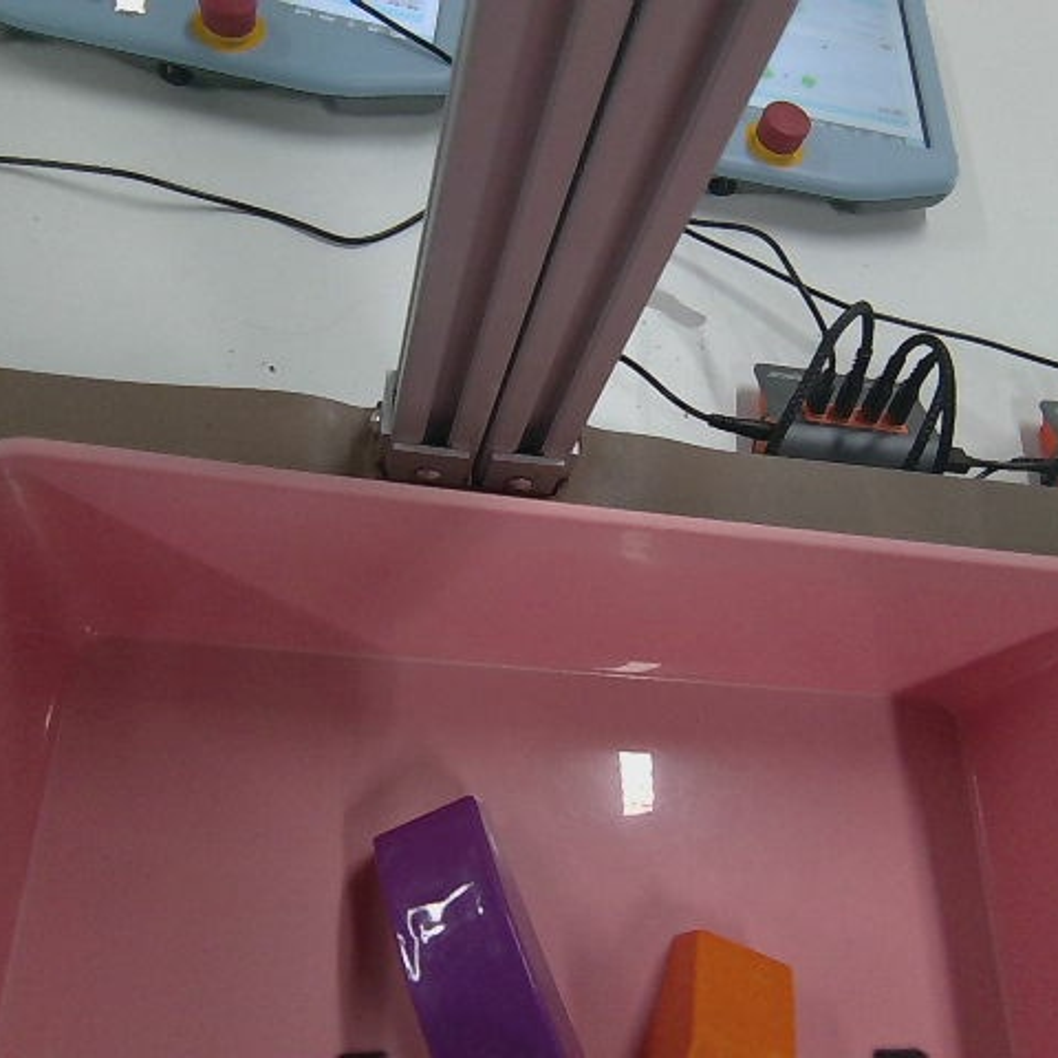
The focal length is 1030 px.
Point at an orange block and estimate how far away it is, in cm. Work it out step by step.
Position in the image: (724, 997)
Endpoints: (660, 994), (792, 994)
Apparent span = 792 − 660 = 132 px
Actual span ≈ 3.7 cm
Distance from the camera = focal length × actual span ÷ apparent span = 1030 × 3.7 ÷ 132 = 28.9 cm
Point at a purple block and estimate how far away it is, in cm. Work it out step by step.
Position in the image: (483, 992)
Endpoints: (406, 973), (529, 924)
Apparent span = √((529 − 406)² + (973 − 924)²) = 132 px
Actual span ≈ 3.4 cm
Distance from the camera = focal length × actual span ÷ apparent span = 1030 × 3.4 ÷ 132 = 26.5 cm
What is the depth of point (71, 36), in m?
0.52
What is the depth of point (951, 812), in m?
0.35
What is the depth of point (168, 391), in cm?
35.4
